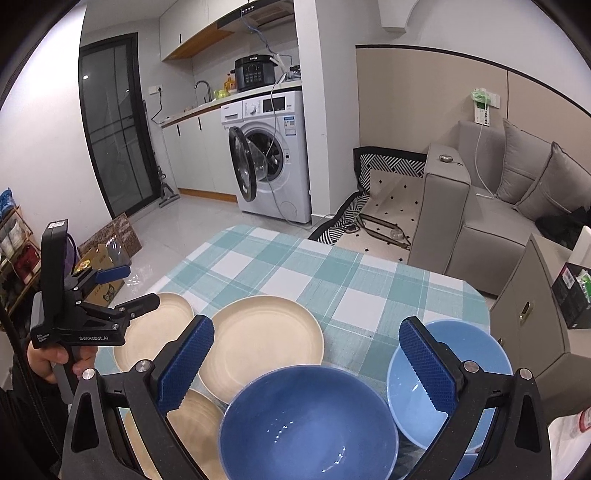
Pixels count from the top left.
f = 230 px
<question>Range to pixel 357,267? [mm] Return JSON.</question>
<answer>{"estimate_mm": 456}</answer>
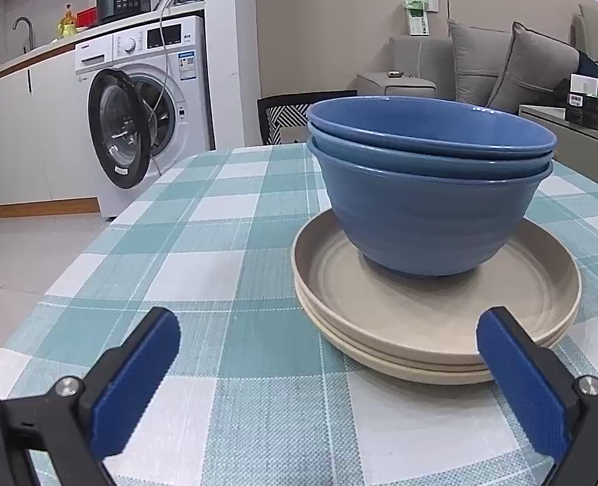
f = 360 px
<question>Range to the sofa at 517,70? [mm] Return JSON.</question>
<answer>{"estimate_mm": 1154}</answer>
